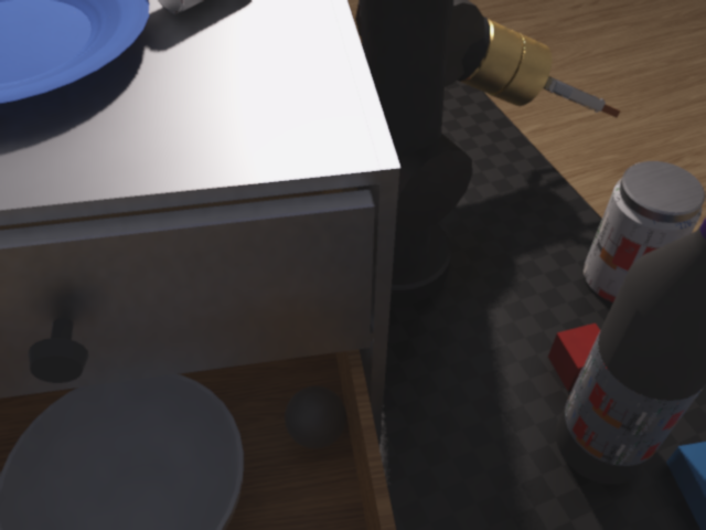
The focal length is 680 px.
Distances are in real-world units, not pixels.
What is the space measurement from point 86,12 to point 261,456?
1.062 ft

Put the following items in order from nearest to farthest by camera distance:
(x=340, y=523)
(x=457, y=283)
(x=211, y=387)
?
(x=340, y=523) < (x=211, y=387) < (x=457, y=283)

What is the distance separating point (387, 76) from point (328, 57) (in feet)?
0.67

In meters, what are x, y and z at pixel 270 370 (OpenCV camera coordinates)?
(-0.067, 0.086, 0.556)

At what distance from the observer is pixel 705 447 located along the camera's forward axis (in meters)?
0.63

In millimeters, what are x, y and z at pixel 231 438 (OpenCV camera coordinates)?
(-85, 121, 472)

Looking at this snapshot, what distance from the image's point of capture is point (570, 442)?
2.091 feet

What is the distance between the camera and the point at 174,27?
408 millimetres

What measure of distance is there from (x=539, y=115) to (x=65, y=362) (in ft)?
6.91

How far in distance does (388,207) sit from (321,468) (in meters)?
0.24

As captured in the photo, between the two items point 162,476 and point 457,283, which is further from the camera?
point 457,283

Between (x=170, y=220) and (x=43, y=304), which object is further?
(x=43, y=304)

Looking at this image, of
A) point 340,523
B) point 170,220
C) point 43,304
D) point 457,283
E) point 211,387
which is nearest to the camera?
point 170,220

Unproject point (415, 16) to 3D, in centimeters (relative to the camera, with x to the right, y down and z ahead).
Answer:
(4.9, -19.6, 53.6)

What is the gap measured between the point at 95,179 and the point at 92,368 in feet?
0.40

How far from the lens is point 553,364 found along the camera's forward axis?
72.8 centimetres

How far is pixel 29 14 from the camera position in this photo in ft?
1.34

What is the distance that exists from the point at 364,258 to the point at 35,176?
0.534 feet

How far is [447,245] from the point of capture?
798 mm

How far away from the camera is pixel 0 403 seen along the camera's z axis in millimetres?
535

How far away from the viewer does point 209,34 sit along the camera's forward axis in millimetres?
402

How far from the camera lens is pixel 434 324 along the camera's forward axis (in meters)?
0.77
